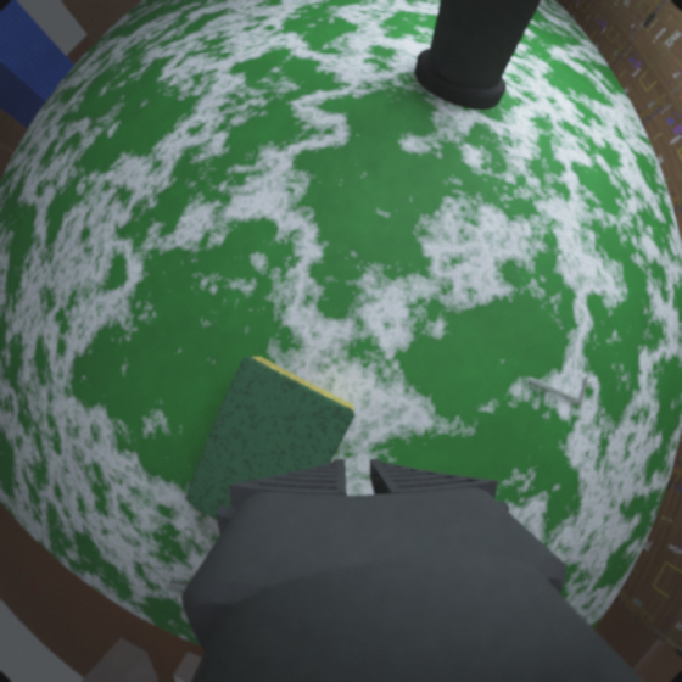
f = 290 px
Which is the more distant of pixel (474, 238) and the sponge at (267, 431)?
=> pixel (474, 238)
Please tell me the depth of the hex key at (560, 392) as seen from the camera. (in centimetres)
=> 16.9 cm
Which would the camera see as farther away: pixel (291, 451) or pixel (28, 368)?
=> pixel (28, 368)
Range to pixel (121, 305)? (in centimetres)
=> 18.6 cm
